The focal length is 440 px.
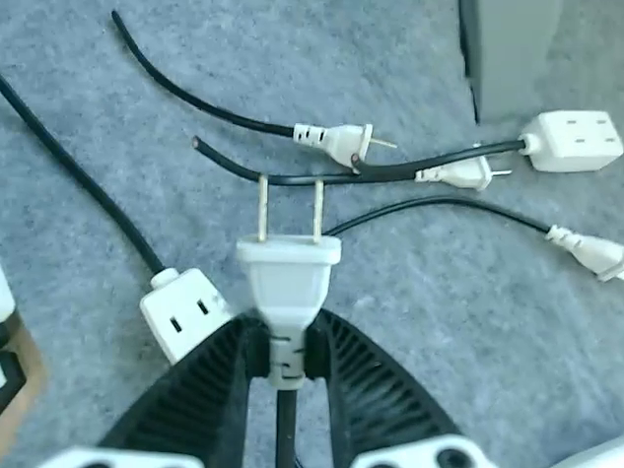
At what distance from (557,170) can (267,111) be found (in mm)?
168

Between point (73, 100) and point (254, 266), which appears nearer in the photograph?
point (254, 266)

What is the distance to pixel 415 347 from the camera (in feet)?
0.670

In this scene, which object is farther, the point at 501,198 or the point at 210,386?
the point at 501,198

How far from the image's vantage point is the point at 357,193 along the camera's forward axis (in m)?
0.231

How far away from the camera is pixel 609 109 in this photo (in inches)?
10.90

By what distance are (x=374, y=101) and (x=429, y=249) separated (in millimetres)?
93

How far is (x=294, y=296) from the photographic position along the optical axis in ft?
0.389

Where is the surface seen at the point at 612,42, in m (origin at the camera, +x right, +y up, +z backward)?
(0.207, 0.131, -0.299)

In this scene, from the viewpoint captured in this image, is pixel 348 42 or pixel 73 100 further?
pixel 348 42

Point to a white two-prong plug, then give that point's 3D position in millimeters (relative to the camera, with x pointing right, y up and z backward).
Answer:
(289, 265), at (-6, -8, -116)

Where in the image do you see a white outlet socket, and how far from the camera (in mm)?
[182, 313], 180 mm

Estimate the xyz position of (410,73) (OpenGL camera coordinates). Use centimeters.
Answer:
(5.9, 9.6, -26.6)

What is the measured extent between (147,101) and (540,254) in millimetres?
222

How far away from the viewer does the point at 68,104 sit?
230 millimetres

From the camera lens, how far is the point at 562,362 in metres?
0.210

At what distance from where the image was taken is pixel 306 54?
10.31 inches

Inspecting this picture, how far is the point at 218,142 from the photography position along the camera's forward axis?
0.233 metres

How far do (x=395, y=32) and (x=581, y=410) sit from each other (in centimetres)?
23.2
